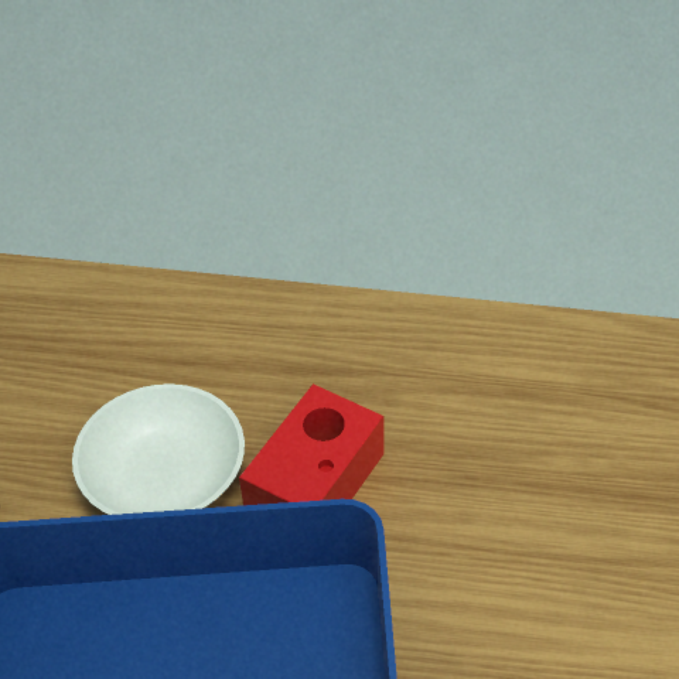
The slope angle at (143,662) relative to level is 0°.
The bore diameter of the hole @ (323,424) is 2 centimetres.
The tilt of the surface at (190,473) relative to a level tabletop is 0°.
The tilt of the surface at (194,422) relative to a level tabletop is 41°.
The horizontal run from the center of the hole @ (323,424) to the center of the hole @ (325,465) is 3 centimetres.
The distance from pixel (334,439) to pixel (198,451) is 9 centimetres.
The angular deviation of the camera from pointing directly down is 41°.
